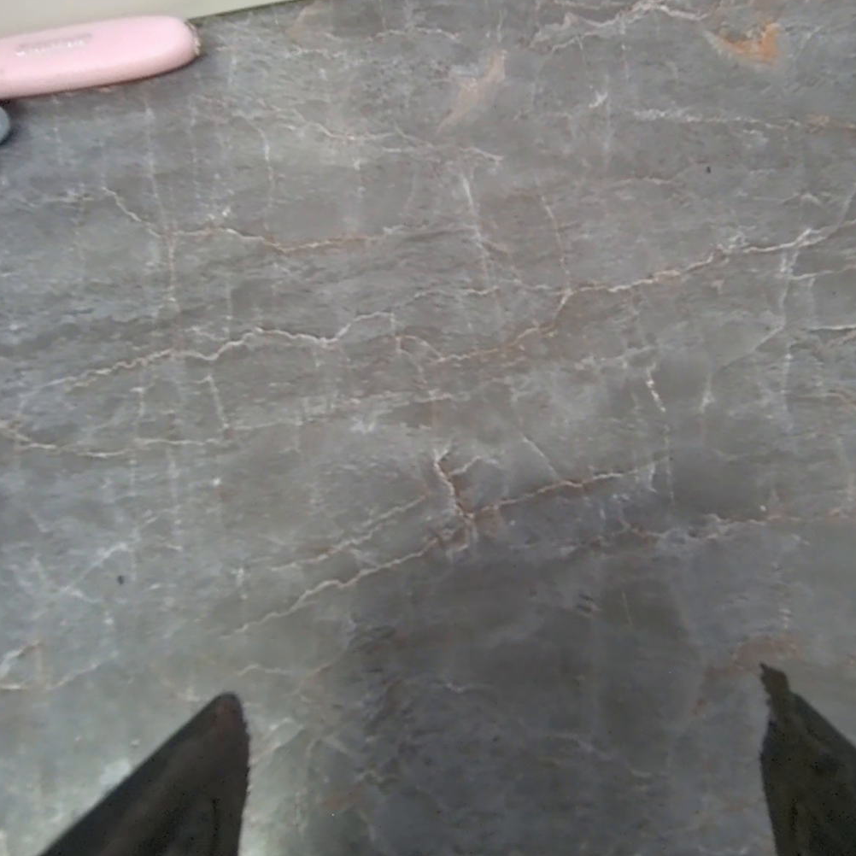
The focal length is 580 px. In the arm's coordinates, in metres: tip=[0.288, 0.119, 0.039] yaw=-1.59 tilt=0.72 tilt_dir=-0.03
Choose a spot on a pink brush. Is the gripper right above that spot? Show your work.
Pink brush: pixel (130, 48)
Where the gripper would land: (502, 698)
Gap right in the picture ≈ -0.097 m
Gap up in the picture ≈ 0.142 m
Picture right, in the arm's axes = (cos(yaw), sin(yaw)) = (cos(-1.59), sin(-1.59)) = (-0.019, -1.000)
Picture up, in the arm's axes = (-sin(yaw), cos(yaw)) = (1.000, -0.019)
Move = gap right × picture right + gap up × picture up = -0.097 × (-0.019, -1.000) + 0.142 × (1.000, -0.019) = (0.144, 0.094) m
Goal = tip + move = (0.288, 0.119) + (0.144, 0.094) = (0.432, 0.213) m
Distance to move = √(0.144² + 0.094²) = 0.172 m
Lined up (within 0.02 m)? 0.172 ≥ 0.02, so no
